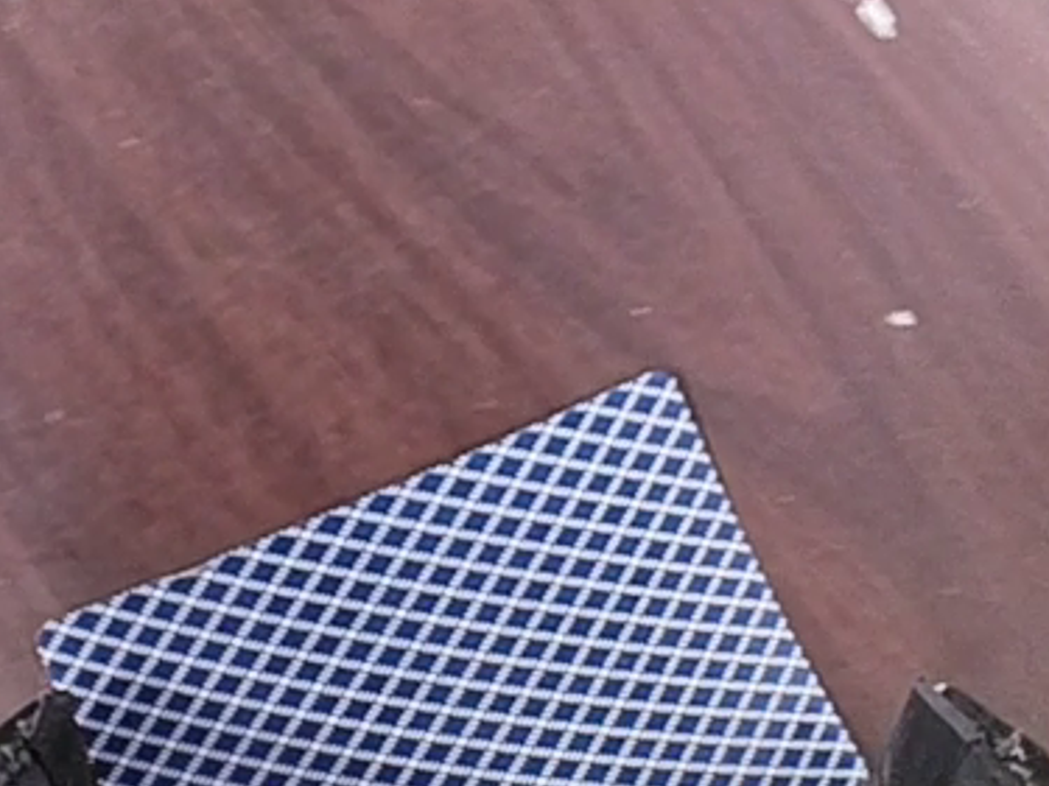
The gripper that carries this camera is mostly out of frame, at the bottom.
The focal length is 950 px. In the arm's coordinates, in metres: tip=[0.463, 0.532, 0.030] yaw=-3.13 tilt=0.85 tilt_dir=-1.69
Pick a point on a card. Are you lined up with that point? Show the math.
Card: at (504, 697)
Going straight down, the gripper lands at: (489, 759)
Error right in the picture ≈ 0.002 m
Error up in the picture ≈ 0.008 m
Picture right, in the arm's axes = (cos(yaw), sin(yaw)) = (cos(-3.13), sin(-3.13)) = (-1.000, -0.012)
Picture up, in the arm's axes = (-sin(yaw), cos(yaw)) = (0.012, -1.000)
Move = error right · picture right + error up · picture up = 0.002 · (-1.000, -0.012) + 0.008 · (0.012, -1.000) = (-0.002, -0.008) m
Target = tip + move = (0.463, 0.532) + (-0.002, -0.008) = (0.461, 0.524) m
Length of the move = √((-0.002)² + (-0.008)²) = 0.008 m
Lined up (within 0.02 m)? 0.008 < 0.02, so yes
